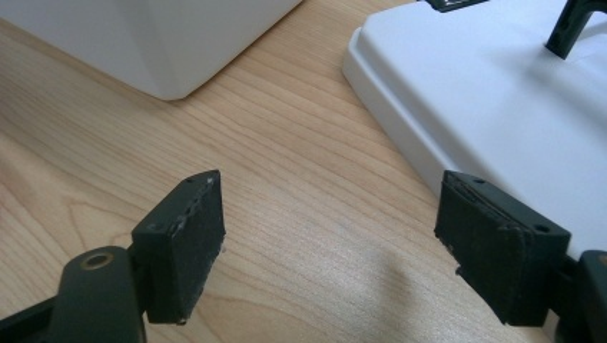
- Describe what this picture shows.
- A close-up view past two black gripper fingers shows a wood-grain surface with part of a white container at the upper left and a flat white object with black parts at the upper right.
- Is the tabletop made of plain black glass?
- No, the tabletop has a light brown wood-grain look.
- what is distance of the point at (142,79) to the camera
Reply in plain English.
- Its depth is about 6.1 in.
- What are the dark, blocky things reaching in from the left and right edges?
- The gripper's fingers
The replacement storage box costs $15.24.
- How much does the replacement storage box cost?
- The replacement storage box costs $15.24.
- Depth estimate for the lid seen at (500,113), please. Reply in plain English.
- Close to 5.2 in.
